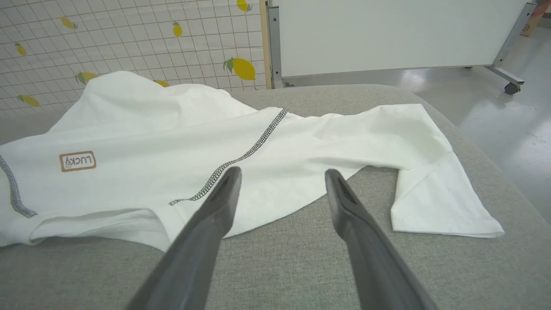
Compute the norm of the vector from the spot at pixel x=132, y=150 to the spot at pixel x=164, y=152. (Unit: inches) 1.5 in
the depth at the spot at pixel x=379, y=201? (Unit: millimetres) 208 mm, roughly.
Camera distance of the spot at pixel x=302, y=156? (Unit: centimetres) The depth is 23.3 cm.
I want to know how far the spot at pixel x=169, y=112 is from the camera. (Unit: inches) 11.8 in from the camera.
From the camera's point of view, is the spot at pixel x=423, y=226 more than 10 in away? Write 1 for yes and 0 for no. 0
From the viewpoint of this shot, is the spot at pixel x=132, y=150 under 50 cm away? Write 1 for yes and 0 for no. 1
